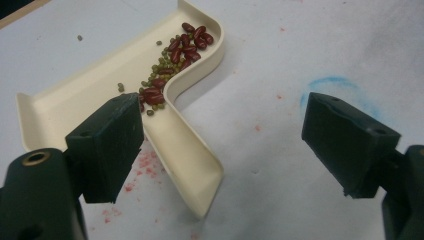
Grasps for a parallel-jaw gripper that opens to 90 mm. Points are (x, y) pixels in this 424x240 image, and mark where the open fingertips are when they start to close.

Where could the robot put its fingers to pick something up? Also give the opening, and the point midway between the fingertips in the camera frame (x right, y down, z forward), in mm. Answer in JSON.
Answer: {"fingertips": [[146, 168], [177, 146]], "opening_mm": 25, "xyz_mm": [-33, 25, 145]}

